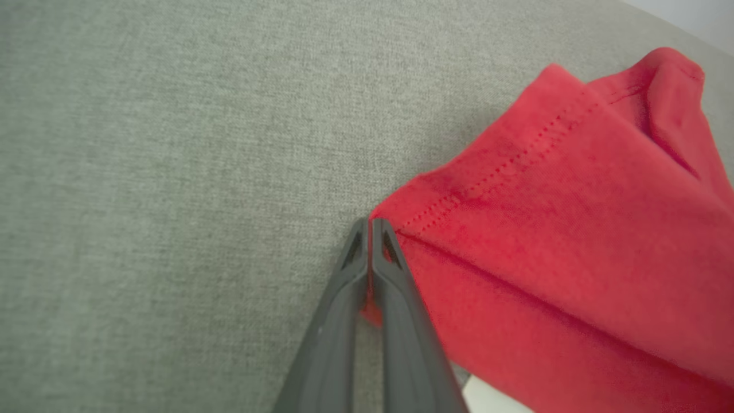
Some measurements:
Measured from the camera, the surface at (580,304) is 4 inches away.
Between the surface at (305,209) and the surface at (580,304), the distance is 4 inches.
Measured from the camera, the surface at (305,209) is 4 inches away.
